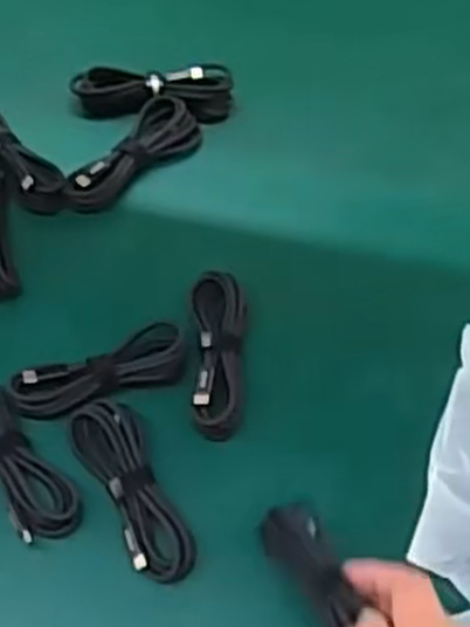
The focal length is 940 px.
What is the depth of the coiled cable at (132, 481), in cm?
53.7
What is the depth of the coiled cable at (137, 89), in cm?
67.6
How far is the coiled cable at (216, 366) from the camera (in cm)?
57.3
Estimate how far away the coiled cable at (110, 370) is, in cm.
56.7
